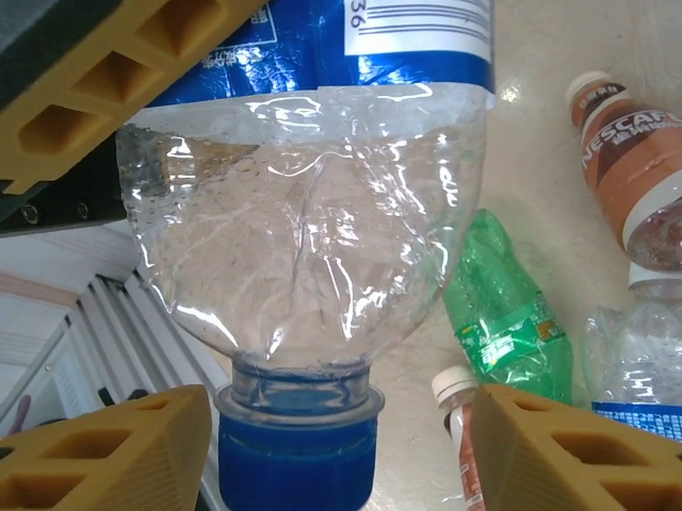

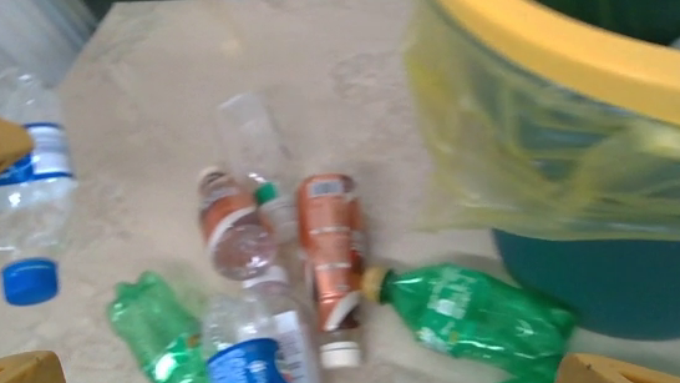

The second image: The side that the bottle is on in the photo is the left.
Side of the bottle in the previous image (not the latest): right.
